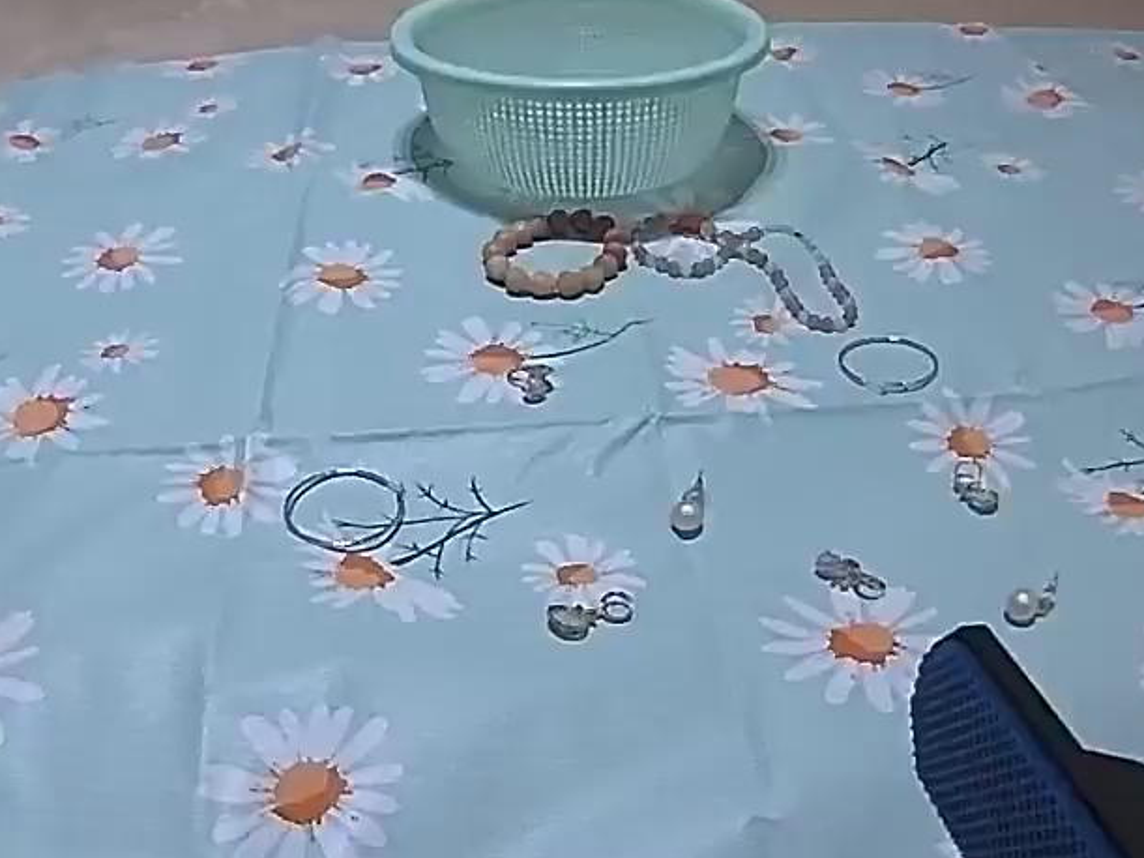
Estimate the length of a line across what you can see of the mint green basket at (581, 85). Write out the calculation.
Physical size ≈ 16.5 cm
Edges: (422, 99), (738, 90)
Apparent size = sqrt((738 - 422)^2 + (99 - 90)^2) = 316 px
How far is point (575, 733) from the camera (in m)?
0.331
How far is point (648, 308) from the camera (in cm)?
52.9
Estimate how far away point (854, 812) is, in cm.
29.8
